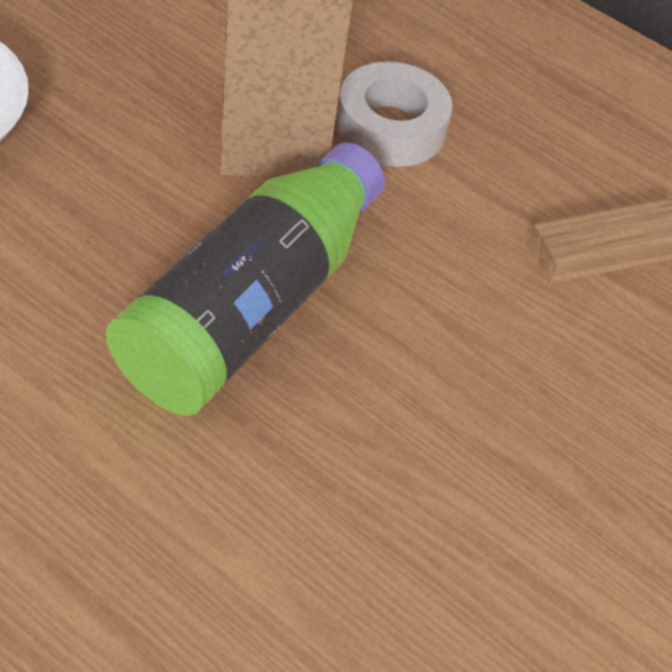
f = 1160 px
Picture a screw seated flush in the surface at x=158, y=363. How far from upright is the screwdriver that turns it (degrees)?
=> 90
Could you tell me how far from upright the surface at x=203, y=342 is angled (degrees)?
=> 50
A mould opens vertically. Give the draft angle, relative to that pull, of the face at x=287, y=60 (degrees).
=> 0
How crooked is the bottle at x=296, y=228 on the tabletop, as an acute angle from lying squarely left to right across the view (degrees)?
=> 55
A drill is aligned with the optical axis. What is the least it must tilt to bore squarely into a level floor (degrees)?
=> 38
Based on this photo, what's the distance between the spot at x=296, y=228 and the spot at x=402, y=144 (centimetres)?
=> 11.0
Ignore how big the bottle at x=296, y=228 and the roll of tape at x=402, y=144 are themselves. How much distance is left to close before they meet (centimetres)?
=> 3.2
